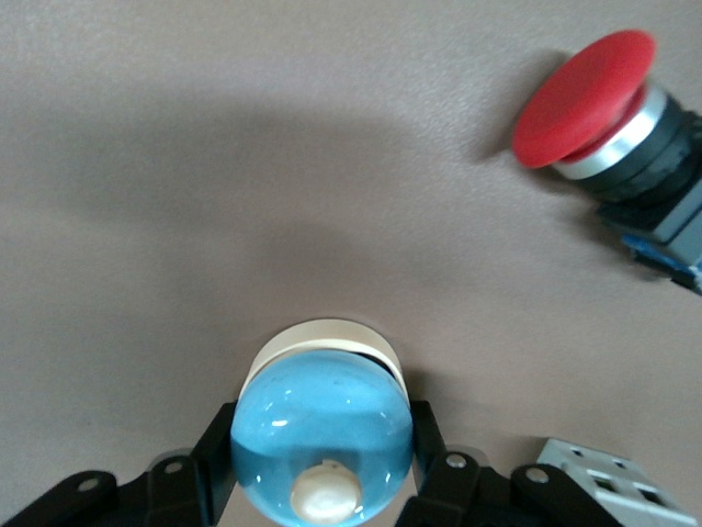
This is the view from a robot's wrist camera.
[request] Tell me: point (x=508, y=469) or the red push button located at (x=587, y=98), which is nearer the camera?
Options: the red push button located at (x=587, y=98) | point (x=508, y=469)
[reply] the red push button located at (x=587, y=98)
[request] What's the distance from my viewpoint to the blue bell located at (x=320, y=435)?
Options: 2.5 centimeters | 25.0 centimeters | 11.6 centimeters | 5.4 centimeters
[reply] 11.6 centimeters
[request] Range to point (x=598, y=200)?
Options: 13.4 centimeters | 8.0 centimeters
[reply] 13.4 centimeters
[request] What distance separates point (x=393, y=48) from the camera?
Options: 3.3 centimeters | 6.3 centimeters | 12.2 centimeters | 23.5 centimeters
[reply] 12.2 centimeters
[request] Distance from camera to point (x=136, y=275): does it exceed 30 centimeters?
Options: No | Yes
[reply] No
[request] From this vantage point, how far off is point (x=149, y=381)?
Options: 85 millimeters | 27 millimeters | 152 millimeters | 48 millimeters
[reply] 152 millimeters
